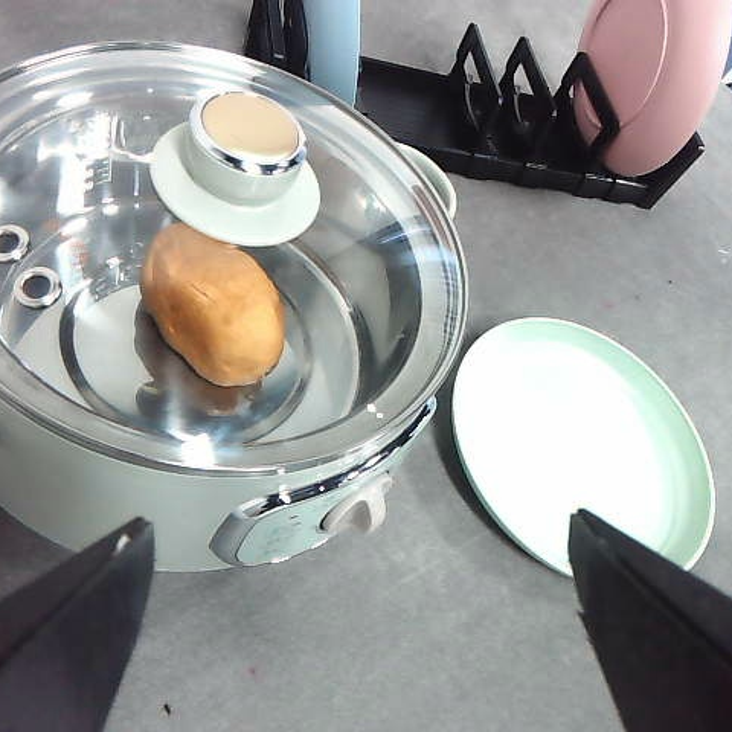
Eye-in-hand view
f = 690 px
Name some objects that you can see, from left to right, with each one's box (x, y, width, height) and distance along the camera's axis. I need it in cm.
brown bread roll: [140, 223, 145, 163]; 33.9 cm
black dish rack: [244, 0, 461, 209]; 65.5 cm
light green plate: [453, 317, 262, 258]; 51.2 cm

